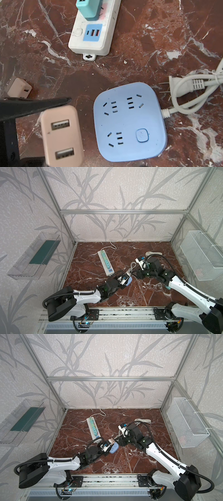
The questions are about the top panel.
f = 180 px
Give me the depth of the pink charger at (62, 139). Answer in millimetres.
122 mm
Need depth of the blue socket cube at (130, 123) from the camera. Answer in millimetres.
252 mm
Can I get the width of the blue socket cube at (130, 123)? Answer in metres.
0.098 m
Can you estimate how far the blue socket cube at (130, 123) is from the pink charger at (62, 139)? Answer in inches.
6.0 in
